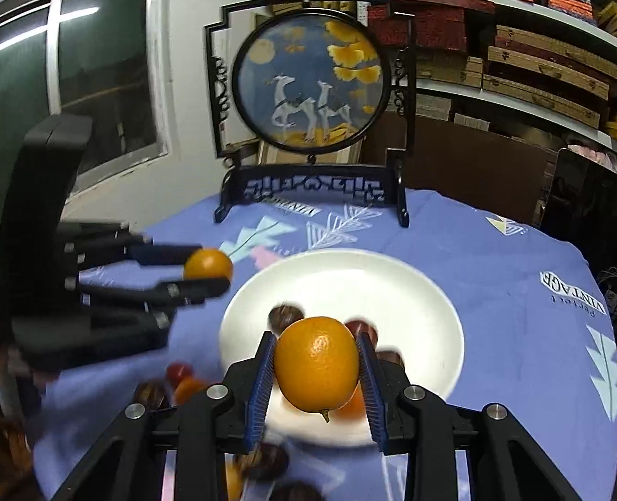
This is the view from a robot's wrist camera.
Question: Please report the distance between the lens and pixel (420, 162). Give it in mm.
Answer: 1130

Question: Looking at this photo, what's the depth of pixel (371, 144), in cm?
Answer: 124.0

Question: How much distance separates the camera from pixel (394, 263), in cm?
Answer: 35.6

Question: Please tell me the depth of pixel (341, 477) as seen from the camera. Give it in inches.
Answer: 6.8

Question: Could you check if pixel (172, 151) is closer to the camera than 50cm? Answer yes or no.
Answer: No.

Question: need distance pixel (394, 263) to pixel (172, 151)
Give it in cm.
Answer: 138.1

